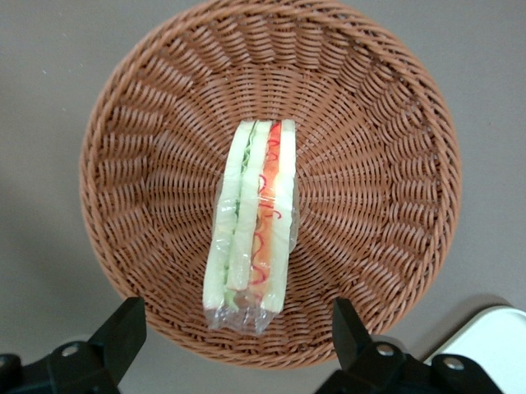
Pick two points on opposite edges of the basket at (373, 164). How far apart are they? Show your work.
Physical size ≈ 29.1 cm
Opposite edges: (80, 183), (460, 183)
Apparent size = 460 - 80 = 380 px
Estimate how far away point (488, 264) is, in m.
0.299
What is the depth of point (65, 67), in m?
0.290
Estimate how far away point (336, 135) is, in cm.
27.4
